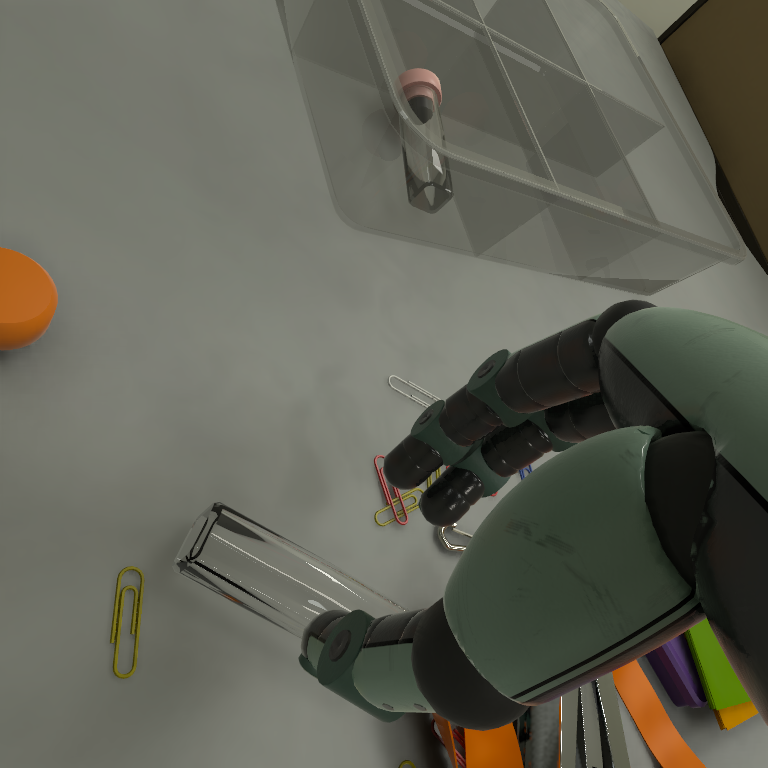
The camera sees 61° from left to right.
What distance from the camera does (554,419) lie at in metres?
0.152

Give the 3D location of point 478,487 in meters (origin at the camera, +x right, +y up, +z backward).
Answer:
(0.024, -0.027, -0.167)

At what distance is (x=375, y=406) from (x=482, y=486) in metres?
0.094

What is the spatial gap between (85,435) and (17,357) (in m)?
0.029

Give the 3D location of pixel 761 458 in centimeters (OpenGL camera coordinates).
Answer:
(3.8, -0.7, -6.5)

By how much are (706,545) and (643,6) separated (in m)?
2.001

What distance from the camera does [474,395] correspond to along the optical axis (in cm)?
15.1

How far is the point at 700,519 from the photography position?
6.8cm

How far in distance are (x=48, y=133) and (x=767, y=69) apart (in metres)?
0.835

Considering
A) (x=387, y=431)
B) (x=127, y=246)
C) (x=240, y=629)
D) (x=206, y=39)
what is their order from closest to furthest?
(x=240, y=629) → (x=127, y=246) → (x=387, y=431) → (x=206, y=39)

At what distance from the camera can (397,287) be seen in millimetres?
298

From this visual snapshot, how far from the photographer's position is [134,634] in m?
0.169

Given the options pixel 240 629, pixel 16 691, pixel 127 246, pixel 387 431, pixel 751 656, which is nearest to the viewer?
pixel 751 656

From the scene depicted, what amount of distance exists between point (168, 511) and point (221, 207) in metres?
0.127

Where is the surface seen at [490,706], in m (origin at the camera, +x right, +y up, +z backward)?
(0.014, -0.043, -0.086)

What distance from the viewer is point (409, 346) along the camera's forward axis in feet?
0.932

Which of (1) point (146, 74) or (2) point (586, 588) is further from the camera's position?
(1) point (146, 74)

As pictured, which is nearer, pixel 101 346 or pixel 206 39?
pixel 101 346

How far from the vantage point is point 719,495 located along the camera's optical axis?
2.62 inches

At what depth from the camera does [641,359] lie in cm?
9.4

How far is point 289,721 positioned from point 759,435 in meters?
0.159

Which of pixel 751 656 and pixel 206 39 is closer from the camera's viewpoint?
pixel 751 656

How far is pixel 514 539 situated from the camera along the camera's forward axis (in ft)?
0.265
